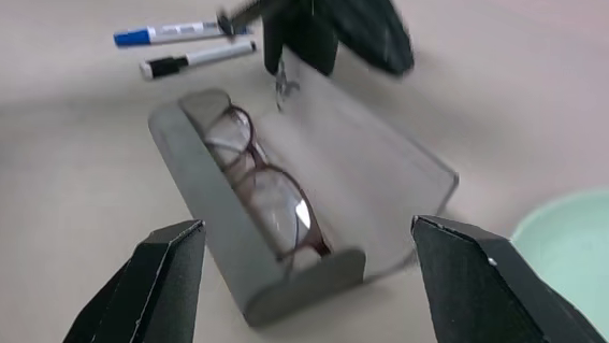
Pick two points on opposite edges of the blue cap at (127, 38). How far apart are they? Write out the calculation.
Real size: about 3.1 cm
Opposite edges: (114, 40), (149, 36)
Apparent size = sqrt((149 - 114)^2 + (40 - 36)^2) = 35 px
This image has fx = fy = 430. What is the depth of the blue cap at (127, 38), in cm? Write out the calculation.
Distance from the camera = focal length * real size / apparent size = 430 * 3.1 / 35 = 38.1 cm
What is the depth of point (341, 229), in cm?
21.4
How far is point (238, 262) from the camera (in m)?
0.176
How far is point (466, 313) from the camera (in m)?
0.077
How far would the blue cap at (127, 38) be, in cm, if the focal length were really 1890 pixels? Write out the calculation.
Distance from the camera = focal length * real size / apparent size = 1890 * 3.1 / 35 = 167.4 cm
